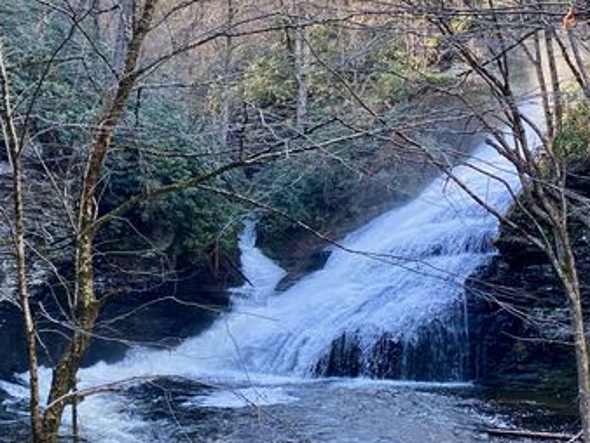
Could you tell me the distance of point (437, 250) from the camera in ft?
71.0

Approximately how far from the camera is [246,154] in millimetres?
7376

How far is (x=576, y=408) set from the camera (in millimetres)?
16864

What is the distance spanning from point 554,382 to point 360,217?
9519 millimetres

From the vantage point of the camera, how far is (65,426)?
1440 cm

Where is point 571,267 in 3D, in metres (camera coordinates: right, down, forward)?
(2.74, 0.46, 9.29)

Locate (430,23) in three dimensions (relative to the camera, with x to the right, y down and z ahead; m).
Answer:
(1.12, -1.67, 7.59)

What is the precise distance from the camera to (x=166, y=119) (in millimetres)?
14161

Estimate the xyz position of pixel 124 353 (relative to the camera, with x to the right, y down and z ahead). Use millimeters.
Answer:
(-4372, 3388, 22491)

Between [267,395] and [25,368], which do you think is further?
[25,368]

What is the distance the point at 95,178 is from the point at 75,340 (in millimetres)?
1197

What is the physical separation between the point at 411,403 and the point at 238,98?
9.36 m

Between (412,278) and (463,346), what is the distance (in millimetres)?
2116

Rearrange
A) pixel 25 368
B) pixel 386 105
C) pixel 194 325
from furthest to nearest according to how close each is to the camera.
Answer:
pixel 194 325, pixel 25 368, pixel 386 105

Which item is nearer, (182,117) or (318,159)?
(318,159)

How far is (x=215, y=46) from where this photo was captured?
9.89 metres

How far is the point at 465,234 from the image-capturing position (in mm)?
21827

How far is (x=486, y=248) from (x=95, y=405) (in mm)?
10067

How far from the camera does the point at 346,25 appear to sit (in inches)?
265

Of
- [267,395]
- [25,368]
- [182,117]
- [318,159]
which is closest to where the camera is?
[318,159]

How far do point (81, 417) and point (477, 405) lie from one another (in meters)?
7.14

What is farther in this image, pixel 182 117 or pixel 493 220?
pixel 493 220

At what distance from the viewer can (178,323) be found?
24.8 m
